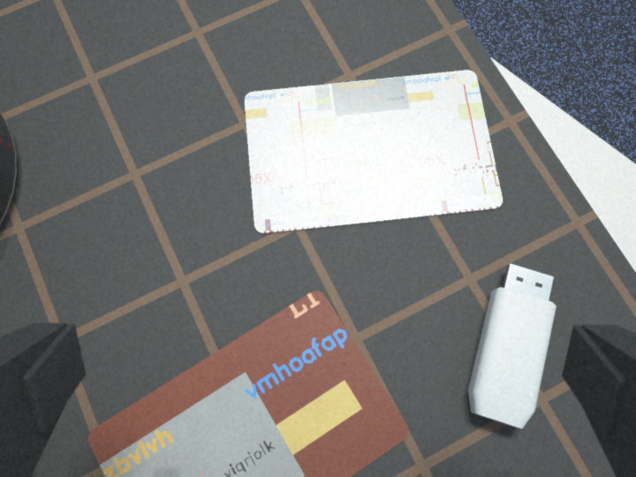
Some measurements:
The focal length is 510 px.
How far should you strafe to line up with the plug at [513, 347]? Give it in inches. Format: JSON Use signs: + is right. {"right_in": 2.3}
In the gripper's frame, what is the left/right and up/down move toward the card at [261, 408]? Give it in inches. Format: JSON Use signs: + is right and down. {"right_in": -0.8, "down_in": 2.2}
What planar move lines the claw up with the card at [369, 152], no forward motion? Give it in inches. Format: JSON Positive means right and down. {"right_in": 0.6, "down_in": -0.5}
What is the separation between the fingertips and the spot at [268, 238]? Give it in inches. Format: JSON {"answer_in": 3.4}
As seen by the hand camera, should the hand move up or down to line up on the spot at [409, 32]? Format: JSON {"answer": "up"}
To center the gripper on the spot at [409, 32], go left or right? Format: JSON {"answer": "right"}
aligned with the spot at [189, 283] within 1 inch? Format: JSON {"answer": false}
